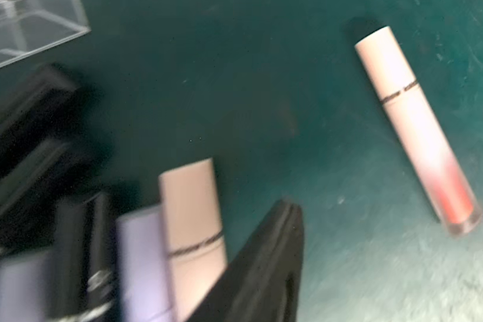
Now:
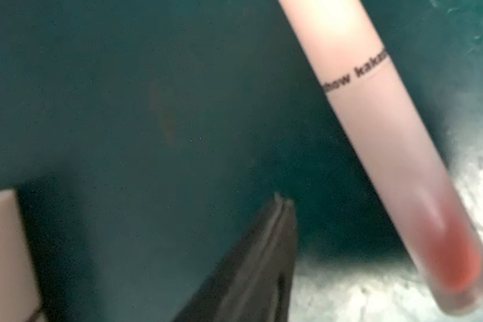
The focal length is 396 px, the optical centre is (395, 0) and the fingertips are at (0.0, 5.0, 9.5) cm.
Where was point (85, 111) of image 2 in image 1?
[246, 115]
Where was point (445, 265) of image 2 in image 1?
[450, 208]
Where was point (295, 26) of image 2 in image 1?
[367, 67]
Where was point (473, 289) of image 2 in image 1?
[467, 223]
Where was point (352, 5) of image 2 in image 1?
[399, 56]
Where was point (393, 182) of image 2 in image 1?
[421, 158]
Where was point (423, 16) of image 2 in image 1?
[434, 64]
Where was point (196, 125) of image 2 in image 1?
[307, 124]
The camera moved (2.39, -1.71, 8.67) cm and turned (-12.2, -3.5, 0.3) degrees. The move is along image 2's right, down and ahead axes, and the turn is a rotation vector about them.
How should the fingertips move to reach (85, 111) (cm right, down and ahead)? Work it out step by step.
In image 1: (246, 115)
Lens distortion: small
Corrected for the turn = (246, 115) rotated by (12.2, 3.5, -0.3) degrees = (278, 27)
Disparity in x = 278 - 85 = 193 px
Pixels from centre = 278 - 395 = -117 px
Depth = (focal length * move right - pixels from centre * move ahead) / disparity = (396 * 2.39 - (-117) * 8.67) / 193 = (946.44 - (-1014.39)) / 193 = 1960.83 / 193 = 10.2 cm
Right of the camera: about -8.0 cm
Down from the camera: about 2.7 cm
Offset = (right, down, depth) - fingertips = (-8.0, 2.7, 10.2) - (0.0, 5.0, 9.5) = (-8.0, -2.3, 0.7) cm
Between the fingers? no
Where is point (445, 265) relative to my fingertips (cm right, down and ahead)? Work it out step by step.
In image 1: (450, 208)
Lens distortion: small
Corrected for the turn = (450, 208) rotated by (12.2, 3.5, -0.3) degrees = (470, 111)
Disparity in y = 111 - 265 = -154 px
Pixels from centre = 111 - 0 = 111 px
Depth = (focal length * move down - pixels from centre * move ahead) / disparity = (396 * (-1.71) - 111 * 8.67) / (-154) = (-677.16 - 962.37) / (-154) = -1639.53 / (-154) = 10.6 cm
Right of the camera: about 1.3 cm
Down from the camera: about 6.7 cm
Offset = (right, down, depth) - fingertips = (1.3, 6.7, 10.6) - (0.0, 5.0, 9.5) = (1.3, 1.7, 1.1) cm
Between the fingers? no
